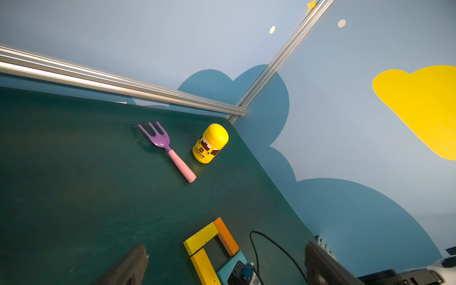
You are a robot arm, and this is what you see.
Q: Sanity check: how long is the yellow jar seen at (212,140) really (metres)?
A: About 0.123 m, I think.
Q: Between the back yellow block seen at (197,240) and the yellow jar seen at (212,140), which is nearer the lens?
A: The back yellow block, by the look of it.
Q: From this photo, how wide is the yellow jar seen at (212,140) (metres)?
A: About 0.063 m.
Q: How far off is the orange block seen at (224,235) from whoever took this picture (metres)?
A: Somewhere near 0.386 m.
